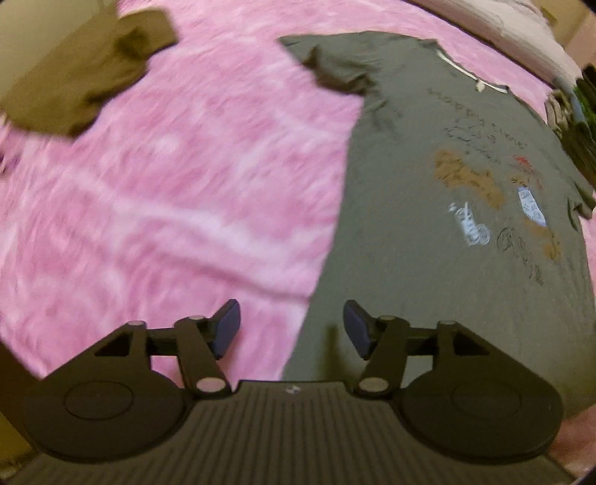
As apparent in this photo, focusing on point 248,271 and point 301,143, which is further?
point 301,143

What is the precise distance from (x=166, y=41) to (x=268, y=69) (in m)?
0.18

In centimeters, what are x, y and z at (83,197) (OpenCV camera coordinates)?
(-21.1, -5.2, 22.3)

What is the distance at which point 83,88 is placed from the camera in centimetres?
24.8

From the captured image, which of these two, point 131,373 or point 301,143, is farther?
point 301,143

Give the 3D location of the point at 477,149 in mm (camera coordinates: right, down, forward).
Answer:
(248, -132, 296)

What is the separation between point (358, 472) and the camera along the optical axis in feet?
0.12

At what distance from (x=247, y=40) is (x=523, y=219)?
1.500 feet

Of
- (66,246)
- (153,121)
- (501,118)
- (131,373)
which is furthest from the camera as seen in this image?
(501,118)

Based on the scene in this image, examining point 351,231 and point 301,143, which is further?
point 301,143

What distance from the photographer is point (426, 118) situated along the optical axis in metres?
0.30

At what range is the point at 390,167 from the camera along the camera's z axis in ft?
0.87

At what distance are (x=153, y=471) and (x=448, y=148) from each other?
0.37 meters

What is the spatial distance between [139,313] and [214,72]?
0.962 feet

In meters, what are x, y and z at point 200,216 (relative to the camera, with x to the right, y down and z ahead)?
(-0.077, -0.027, 0.228)

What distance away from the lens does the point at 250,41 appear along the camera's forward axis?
12.79 inches

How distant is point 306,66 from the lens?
0.31 m

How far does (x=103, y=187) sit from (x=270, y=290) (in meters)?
0.20

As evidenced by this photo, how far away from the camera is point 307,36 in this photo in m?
0.34

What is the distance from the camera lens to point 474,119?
318 millimetres

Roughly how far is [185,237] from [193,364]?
16.1 centimetres

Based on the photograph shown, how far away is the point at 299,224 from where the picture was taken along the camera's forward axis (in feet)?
0.78

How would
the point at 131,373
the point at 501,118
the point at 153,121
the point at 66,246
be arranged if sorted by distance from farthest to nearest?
1. the point at 501,118
2. the point at 153,121
3. the point at 66,246
4. the point at 131,373
